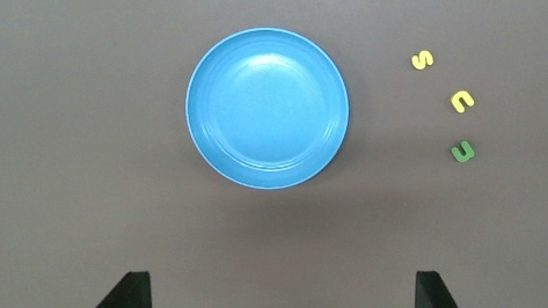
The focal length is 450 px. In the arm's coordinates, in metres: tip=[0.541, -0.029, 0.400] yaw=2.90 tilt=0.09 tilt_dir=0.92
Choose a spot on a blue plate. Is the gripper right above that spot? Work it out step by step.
Blue plate: pixel (267, 97)
Going straight down, the gripper lands at: (316, 106)
Gap right in the image ≈ -0.062 m
Gap up in the image ≈ 0.012 m
Image right, in the arm's axes = (cos(yaw), sin(yaw)) = (cos(2.90), sin(2.90)) = (-0.971, 0.239)
Image up, in the arm's axes = (-sin(yaw), cos(yaw)) = (-0.239, -0.971)
Move = gap right × image right + gap up × image up = -0.062 × (-0.971, 0.239) + 0.012 × (-0.239, -0.971) = (0.057, -0.026) m
Goal = tip + move = (0.541, -0.029) + (0.057, -0.026) = (0.598, -0.055) m
Length of the move = √(0.057² + (-0.026)²) = 0.063 m
Lined up (within 0.02 m)? 0.063 ≥ 0.02, so no
